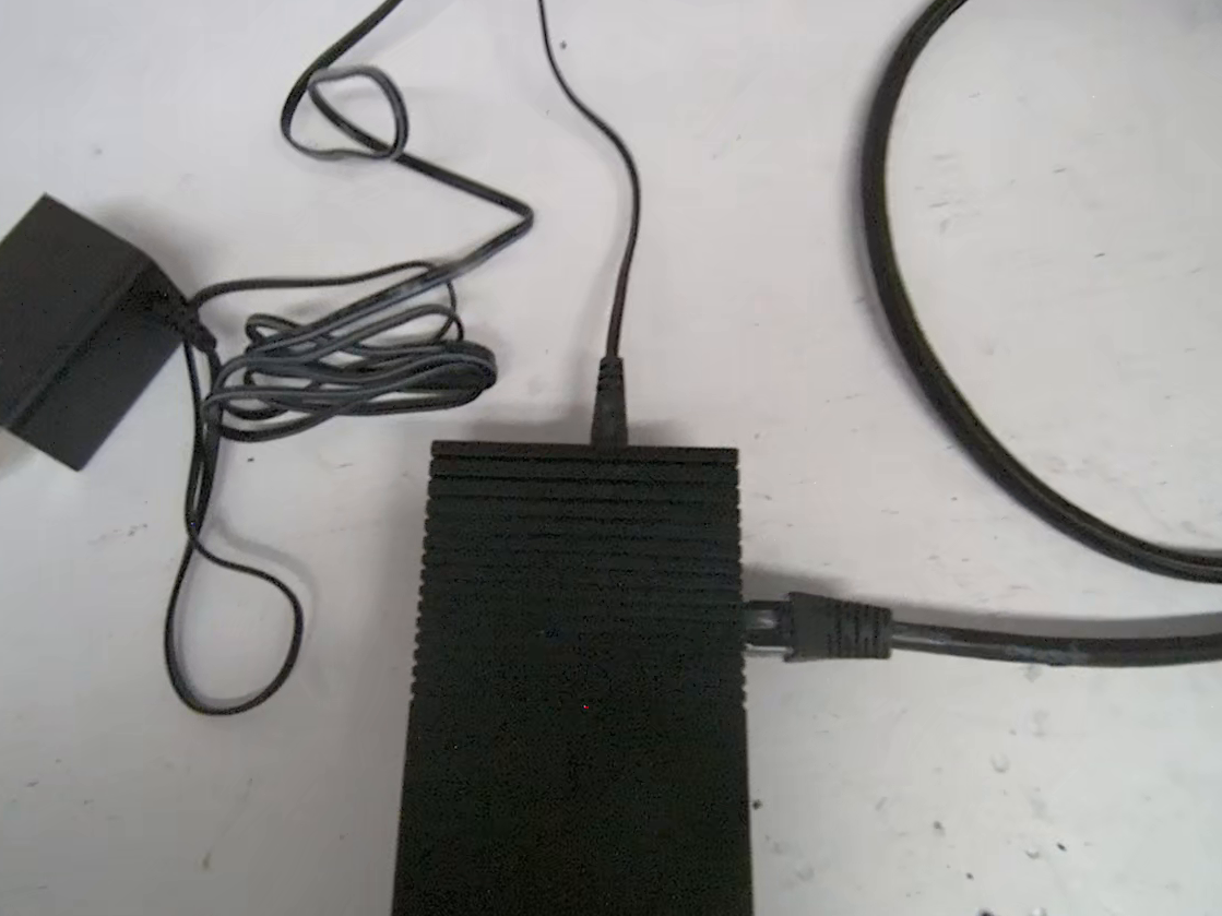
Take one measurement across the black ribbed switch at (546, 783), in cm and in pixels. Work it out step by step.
Physical size ≈ 6.4 cm
Opposite edges: (403, 783), (747, 783)
Size in the image = 747 - 403 = 344 px
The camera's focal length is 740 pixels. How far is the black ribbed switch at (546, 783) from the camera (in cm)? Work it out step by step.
Depth = focal length · physical size / size in the image = 740 · 6.4 / 344 = 13.8 cm
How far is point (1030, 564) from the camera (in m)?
0.177
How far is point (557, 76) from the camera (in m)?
0.218
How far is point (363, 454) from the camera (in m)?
0.184
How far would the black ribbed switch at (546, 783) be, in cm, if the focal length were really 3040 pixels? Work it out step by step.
Depth = focal length · physical size / size in the image = 3040 · 6.4 / 344 = 56.6 cm
